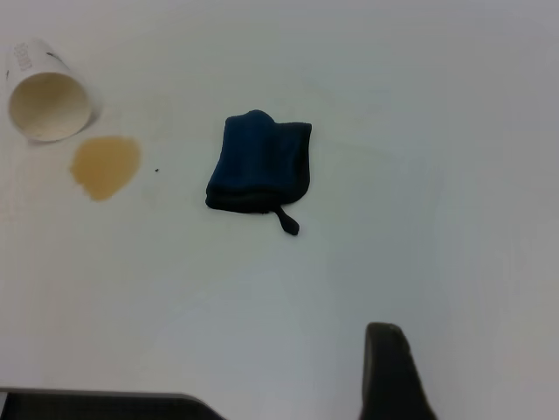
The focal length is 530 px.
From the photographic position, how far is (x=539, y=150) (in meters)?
0.561

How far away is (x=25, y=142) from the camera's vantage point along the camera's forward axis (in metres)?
0.635

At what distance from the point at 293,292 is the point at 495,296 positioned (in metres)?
0.181

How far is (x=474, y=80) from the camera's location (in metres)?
0.625

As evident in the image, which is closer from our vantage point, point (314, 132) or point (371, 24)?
point (314, 132)

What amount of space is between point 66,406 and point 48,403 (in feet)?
0.056

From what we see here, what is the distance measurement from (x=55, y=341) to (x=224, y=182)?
223 millimetres

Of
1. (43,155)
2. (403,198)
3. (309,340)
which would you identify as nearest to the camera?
(309,340)

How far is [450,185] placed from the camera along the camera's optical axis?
548mm

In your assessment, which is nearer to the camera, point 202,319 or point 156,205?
point 202,319

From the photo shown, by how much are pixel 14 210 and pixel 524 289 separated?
1.708ft

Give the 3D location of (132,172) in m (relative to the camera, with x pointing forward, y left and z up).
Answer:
(0.597, 0.159, 0.047)

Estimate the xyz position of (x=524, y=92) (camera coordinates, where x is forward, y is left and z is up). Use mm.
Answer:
(608, -283, 139)

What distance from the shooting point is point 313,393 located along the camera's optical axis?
44.8 cm

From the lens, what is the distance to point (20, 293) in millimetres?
525

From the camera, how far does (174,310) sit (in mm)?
501

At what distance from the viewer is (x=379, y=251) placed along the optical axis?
1.685ft

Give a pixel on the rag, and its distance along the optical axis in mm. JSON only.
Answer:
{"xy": [261, 164], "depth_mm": 566}
